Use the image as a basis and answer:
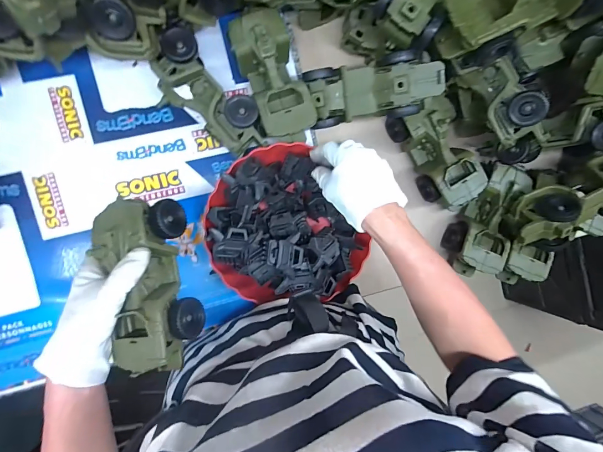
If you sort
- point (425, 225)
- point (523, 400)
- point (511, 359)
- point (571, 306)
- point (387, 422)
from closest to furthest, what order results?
point (387, 422)
point (523, 400)
point (511, 359)
point (425, 225)
point (571, 306)

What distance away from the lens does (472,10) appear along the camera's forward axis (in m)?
0.360

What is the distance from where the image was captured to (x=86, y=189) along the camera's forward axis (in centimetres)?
47.9

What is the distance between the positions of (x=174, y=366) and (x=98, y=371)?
0.235 feet

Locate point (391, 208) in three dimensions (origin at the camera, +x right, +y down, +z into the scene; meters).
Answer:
(0.098, -0.019, 0.357)

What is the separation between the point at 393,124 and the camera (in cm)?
52.4

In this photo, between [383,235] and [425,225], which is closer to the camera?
[383,235]

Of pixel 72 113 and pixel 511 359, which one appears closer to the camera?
pixel 511 359

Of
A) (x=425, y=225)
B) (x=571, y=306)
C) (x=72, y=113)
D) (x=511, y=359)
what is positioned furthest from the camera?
(x=571, y=306)

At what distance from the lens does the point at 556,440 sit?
0.230 m

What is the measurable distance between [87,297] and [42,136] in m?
0.292

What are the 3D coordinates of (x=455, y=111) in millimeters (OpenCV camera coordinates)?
(238, -178, 504)

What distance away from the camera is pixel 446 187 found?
0.497m

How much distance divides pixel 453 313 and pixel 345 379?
158mm

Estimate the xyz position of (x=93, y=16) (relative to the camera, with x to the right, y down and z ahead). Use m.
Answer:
(-0.227, -0.229, 0.355)

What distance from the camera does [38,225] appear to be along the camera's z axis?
47.2 centimetres

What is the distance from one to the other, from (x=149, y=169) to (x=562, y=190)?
603 millimetres

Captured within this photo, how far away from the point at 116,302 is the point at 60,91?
0.346m

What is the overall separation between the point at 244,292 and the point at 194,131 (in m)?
0.257

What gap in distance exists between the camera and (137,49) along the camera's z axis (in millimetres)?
393

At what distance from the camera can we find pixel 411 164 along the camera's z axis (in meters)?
0.554

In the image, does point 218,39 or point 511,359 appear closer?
point 511,359

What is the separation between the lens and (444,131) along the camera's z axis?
0.479 m
